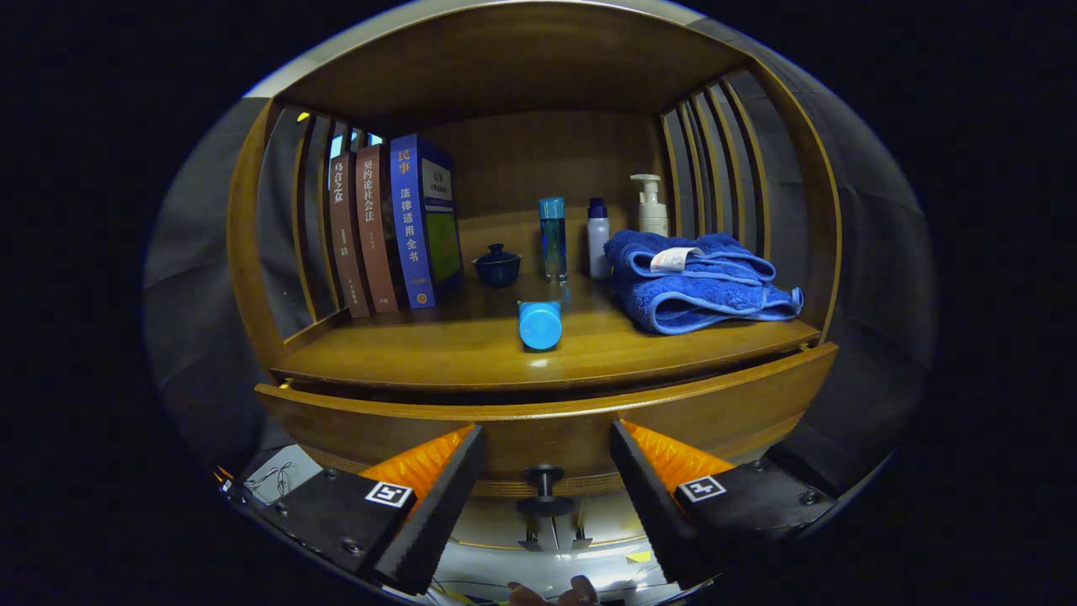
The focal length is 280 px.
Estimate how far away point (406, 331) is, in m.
0.273
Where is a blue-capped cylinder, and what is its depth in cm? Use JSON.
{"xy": [539, 324], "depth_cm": 20.8}
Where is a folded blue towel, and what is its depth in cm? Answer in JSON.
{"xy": [699, 281], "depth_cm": 22.1}
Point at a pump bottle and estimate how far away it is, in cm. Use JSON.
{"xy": [651, 206], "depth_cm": 40.4}
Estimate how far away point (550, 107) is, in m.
0.401
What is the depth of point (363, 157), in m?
0.255
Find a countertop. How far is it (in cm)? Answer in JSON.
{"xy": [472, 349], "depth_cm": 22.6}
